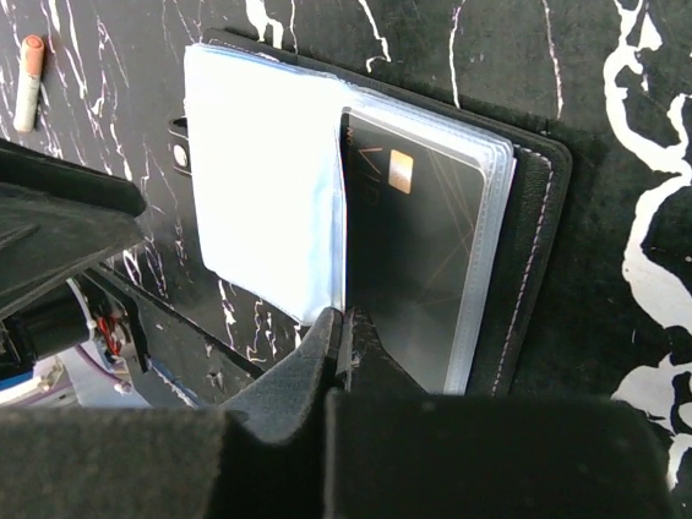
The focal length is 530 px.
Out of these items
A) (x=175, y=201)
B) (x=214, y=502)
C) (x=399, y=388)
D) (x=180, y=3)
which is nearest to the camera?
(x=214, y=502)

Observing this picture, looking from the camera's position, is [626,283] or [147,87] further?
[147,87]

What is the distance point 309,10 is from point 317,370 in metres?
0.125

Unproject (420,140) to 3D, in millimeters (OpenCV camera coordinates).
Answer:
(20, -32, 140)

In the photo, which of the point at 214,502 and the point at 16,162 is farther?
the point at 16,162

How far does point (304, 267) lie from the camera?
199 millimetres

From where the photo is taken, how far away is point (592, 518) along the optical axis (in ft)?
0.095

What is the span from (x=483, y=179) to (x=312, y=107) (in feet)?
0.212

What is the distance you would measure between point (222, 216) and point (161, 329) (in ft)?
0.707

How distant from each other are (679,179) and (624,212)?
1.4 centimetres

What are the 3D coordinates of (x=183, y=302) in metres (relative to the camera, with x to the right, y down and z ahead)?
(-0.103, 0.028, 0.343)

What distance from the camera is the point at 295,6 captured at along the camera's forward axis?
0.576ft

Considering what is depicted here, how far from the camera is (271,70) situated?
174 mm

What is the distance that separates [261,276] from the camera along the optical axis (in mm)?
221

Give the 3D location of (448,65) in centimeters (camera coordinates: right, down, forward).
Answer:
(2.8, -5.2, 14.0)

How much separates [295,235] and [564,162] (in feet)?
0.332

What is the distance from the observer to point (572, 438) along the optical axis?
3.2 cm

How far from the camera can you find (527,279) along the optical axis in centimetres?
13.7

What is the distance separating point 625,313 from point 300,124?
0.364ft

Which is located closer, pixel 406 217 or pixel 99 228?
pixel 406 217

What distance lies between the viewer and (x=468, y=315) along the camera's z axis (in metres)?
0.151

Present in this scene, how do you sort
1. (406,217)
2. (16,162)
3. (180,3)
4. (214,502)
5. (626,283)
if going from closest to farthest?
(214,502), (626,283), (406,217), (16,162), (180,3)

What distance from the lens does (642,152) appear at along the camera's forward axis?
111 mm
